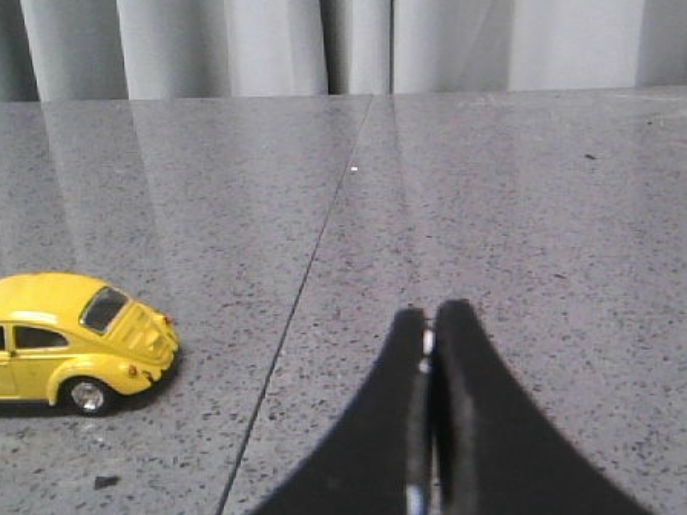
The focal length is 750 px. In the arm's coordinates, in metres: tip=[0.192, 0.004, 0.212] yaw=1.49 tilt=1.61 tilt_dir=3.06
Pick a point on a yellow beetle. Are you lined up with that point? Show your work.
Yellow beetle: at (52, 337)
Spot straight below the gripper: below the image
Offset right in the image ≈ -0.146 m
Offset up in the image ≈ 0.138 m
Image right, in the arm's axes = (cos(yaw), sin(yaw)) = (cos(1.49), sin(1.49)) = (0.081, 0.997)
Image up, in the arm's axes = (-sin(yaw), cos(yaw)) = (-0.997, 0.081)
Move = offset right · image right + offset up · image up = -0.146 · (0.081, 0.997) + 0.138 · (-0.997, 0.081) = (-0.149, -0.134) m
New position = tip + move = (0.192, 0.004) + (-0.149, -0.134) = (0.043, -0.130) m
Distance to move = √((-0.149)² + (-0.134)²) = 0.200 m
Lined up (within 0.02 m)? 0.200 ≥ 0.02, so no
